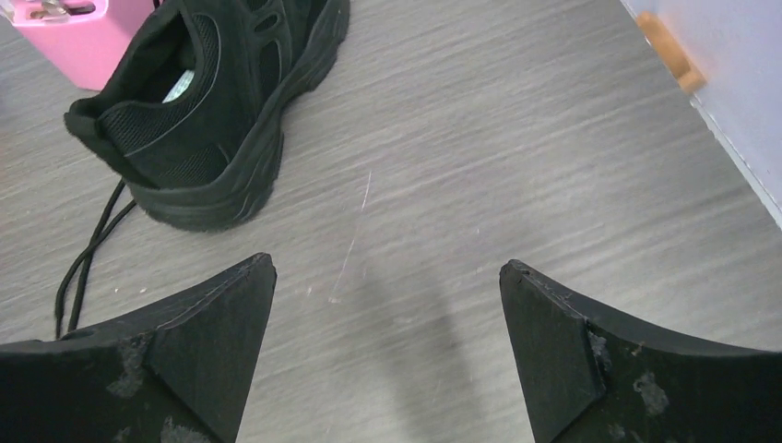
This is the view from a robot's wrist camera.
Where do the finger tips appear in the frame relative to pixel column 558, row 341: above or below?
above
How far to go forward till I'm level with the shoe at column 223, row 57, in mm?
140 mm
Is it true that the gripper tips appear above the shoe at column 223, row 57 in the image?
no
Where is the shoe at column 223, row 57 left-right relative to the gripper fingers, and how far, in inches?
left by 3.8 in
